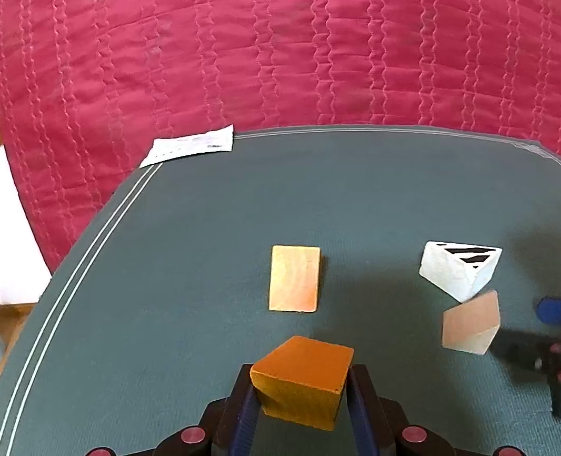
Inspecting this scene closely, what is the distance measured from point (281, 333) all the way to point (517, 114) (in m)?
0.71

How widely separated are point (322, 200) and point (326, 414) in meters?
0.24

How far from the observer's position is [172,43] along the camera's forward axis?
50.3cm

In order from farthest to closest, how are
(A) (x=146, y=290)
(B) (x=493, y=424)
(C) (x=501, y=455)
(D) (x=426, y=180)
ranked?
(D) (x=426, y=180) → (A) (x=146, y=290) → (B) (x=493, y=424) → (C) (x=501, y=455)

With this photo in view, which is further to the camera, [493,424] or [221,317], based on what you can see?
[221,317]

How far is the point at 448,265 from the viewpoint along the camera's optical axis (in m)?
0.19

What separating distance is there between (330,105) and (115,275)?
47.1 cm

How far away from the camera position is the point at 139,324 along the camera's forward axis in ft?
0.65

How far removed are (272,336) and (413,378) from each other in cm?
8.4

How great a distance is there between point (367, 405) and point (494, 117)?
70.5 cm

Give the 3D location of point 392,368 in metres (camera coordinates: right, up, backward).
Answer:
(0.060, -0.074, -0.153)

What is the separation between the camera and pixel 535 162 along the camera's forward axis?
0.42m

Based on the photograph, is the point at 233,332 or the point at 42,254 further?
the point at 42,254

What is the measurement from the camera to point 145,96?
545 millimetres

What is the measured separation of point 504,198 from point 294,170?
252 millimetres

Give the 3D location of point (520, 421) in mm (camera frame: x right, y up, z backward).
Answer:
(125, -94, -111)

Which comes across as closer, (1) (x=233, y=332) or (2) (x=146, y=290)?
(1) (x=233, y=332)

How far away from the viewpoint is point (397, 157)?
0.41 meters

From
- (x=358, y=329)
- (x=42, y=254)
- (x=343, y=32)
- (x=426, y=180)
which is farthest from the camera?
(x=42, y=254)

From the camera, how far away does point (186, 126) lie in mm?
575

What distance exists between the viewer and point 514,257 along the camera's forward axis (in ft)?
0.73

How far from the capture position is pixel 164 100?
0.55 metres

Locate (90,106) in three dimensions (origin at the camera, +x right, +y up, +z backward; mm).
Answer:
(-381, 262, -542)
